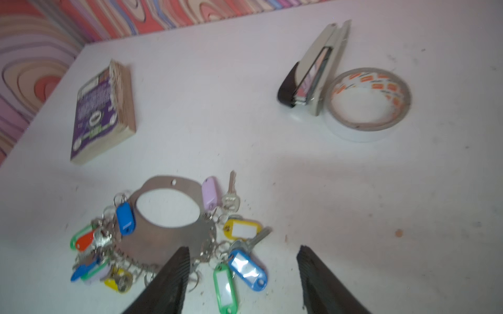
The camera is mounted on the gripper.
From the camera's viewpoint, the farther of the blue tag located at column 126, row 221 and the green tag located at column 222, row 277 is the blue tag.
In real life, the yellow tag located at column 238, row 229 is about 4.4 centimeters long.
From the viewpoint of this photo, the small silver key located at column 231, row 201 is 23.6 centimeters away.
